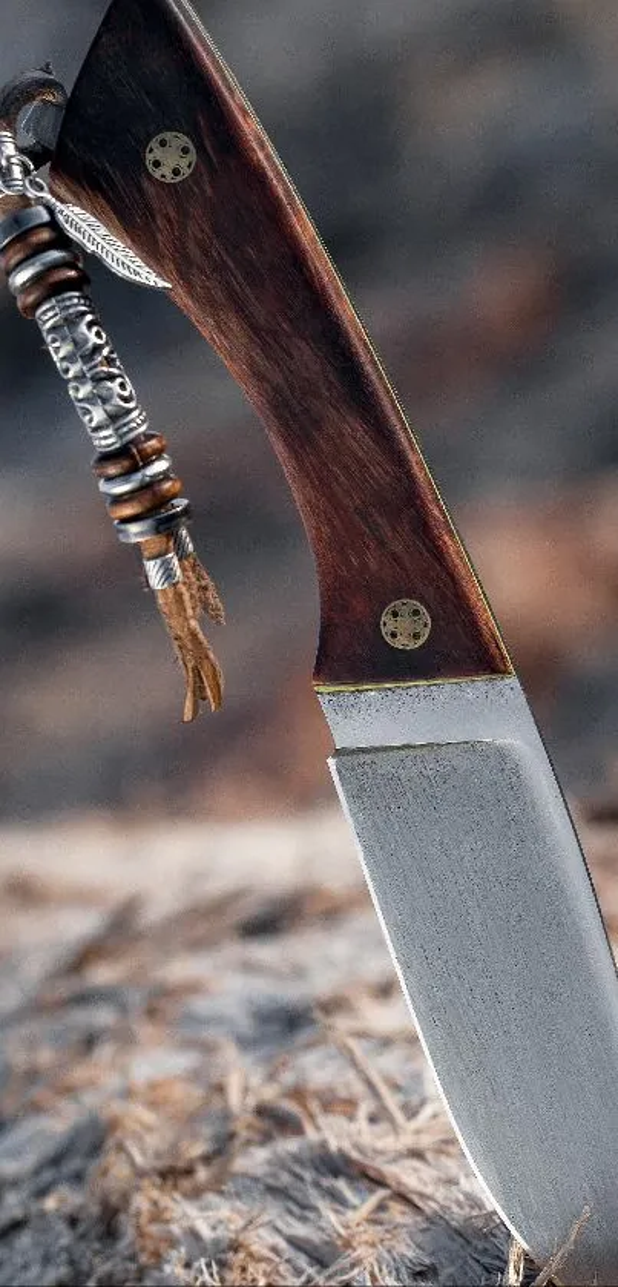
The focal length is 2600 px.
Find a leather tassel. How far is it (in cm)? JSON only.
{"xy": [187, 615], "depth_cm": 42.0}
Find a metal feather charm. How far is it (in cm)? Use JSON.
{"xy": [95, 238], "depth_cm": 40.0}
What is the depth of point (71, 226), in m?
0.399
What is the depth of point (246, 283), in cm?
40.6
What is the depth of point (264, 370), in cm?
41.1
